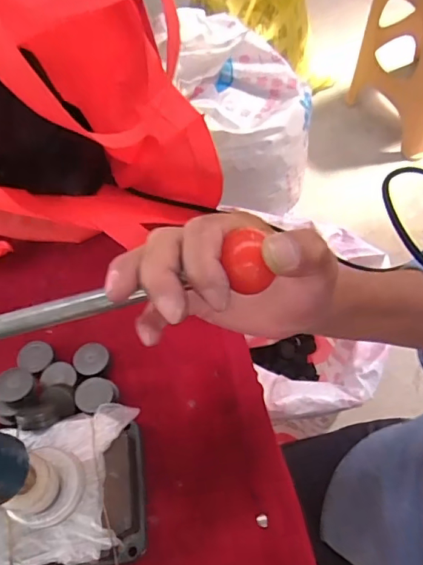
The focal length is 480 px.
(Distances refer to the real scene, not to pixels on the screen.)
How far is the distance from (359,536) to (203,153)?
0.427 m

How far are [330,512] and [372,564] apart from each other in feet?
0.246

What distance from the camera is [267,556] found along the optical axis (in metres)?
0.349

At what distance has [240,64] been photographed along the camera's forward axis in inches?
43.77

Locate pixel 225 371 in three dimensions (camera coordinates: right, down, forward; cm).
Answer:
(1.3, 8.4, 44.2)

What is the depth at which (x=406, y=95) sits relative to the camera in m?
1.480

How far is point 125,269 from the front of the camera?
0.848ft

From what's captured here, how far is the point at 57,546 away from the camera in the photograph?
0.340 metres

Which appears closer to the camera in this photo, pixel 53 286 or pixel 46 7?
pixel 46 7

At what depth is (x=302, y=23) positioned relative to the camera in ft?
4.861

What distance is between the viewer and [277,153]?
1077 mm

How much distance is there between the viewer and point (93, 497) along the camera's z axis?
0.359m

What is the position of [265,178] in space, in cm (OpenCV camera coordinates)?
(12.2, -22.4, 109.8)

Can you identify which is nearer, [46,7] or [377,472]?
[46,7]

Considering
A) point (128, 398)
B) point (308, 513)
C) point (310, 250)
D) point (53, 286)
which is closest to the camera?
point (310, 250)

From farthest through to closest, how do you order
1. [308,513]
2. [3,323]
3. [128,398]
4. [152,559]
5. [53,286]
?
[308,513], [53,286], [128,398], [152,559], [3,323]

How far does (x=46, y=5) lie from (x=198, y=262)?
0.768ft

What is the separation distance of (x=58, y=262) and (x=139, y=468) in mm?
245

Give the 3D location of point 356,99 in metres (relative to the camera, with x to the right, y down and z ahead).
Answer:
(0.481, -0.596, 1.662)

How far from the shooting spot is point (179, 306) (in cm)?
24.9

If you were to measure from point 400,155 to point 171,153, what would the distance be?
1279mm

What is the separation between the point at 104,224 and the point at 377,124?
1412 millimetres

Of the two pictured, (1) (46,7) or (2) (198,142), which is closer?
(1) (46,7)
